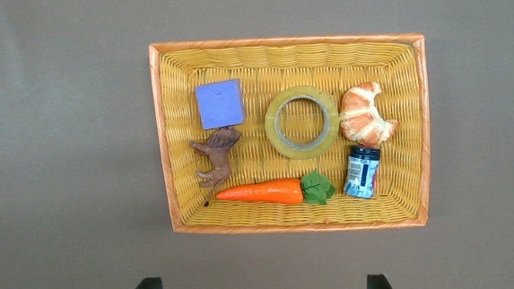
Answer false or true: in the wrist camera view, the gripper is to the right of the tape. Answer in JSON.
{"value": "false"}

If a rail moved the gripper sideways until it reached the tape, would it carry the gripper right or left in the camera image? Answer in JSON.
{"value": "right"}

